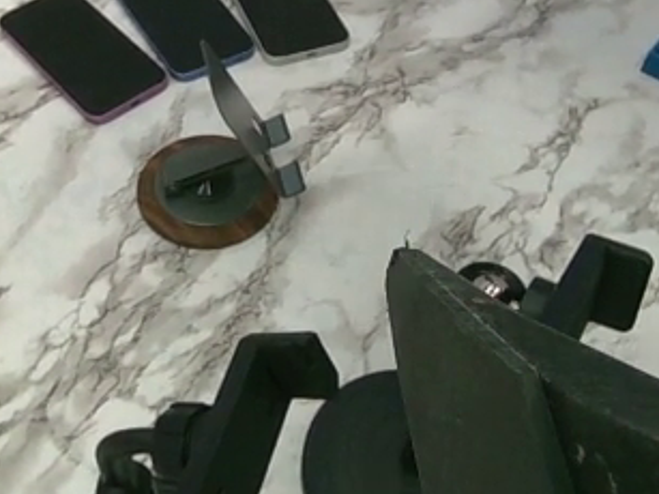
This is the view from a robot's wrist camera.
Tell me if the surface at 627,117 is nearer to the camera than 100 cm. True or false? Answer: true
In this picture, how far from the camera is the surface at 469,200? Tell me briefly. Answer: 57.3 cm from the camera.
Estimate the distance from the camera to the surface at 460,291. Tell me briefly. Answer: 12.4 cm from the camera.
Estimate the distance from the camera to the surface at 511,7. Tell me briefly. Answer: It's roughly 69.6 cm from the lens.
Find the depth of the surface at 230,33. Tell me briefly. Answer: Estimated at 64.2 cm.
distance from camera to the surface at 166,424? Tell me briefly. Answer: Somewhere near 24.9 cm.
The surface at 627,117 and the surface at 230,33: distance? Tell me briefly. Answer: Estimated: 29.7 cm.
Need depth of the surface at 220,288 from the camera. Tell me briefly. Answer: Approximately 51.5 cm.
